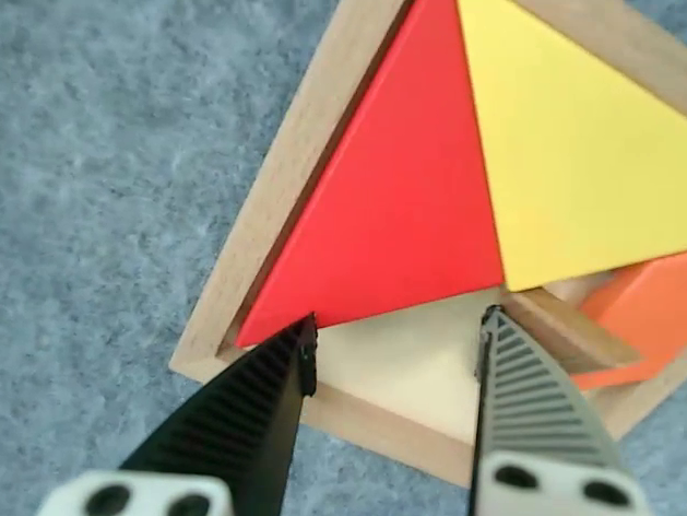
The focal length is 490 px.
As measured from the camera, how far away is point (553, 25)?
0.288 ft

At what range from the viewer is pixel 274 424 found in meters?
0.10

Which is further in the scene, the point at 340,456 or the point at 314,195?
the point at 340,456

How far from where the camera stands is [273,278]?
0.374ft

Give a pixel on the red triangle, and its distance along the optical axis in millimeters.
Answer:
[398, 204], 104 millimeters

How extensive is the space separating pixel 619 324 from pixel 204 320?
0.10 metres

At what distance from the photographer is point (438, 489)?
6.28 inches

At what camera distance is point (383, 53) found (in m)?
0.09

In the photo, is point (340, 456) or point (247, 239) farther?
point (340, 456)

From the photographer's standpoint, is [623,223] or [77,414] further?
[77,414]

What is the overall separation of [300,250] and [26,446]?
0.11 m

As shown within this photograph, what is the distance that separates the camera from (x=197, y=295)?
0.408 ft

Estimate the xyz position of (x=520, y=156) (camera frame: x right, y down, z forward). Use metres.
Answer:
(0.035, -0.020, 0.099)

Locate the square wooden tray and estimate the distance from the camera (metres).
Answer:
(294, 160), 0.102 metres

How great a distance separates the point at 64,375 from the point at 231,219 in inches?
2.69

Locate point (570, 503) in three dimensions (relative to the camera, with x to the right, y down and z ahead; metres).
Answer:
(0.031, 0.033, 0.067)

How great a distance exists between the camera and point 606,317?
0.383 ft

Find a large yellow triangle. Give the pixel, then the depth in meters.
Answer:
(572, 149), 0.098 meters

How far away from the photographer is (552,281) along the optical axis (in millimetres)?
121

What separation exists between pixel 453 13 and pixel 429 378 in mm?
91
